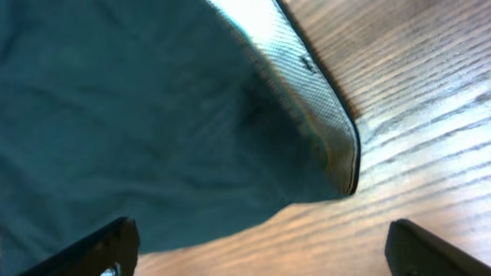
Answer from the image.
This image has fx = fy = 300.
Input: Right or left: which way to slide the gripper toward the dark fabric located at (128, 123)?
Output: Left, no doubt.
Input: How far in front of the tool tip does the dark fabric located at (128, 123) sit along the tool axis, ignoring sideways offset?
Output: Still 11.6 cm.
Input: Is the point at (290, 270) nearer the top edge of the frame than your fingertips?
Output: No.
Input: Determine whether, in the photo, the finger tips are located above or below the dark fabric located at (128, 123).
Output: In the photo, the finger tips are below the dark fabric located at (128, 123).
